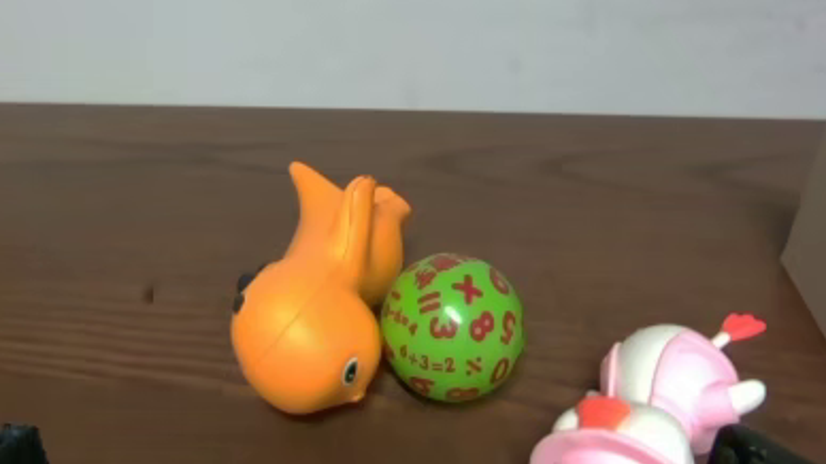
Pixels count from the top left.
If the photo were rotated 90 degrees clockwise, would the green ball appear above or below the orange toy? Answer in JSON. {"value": "below"}
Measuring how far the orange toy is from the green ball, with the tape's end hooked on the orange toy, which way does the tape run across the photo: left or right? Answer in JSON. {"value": "right"}
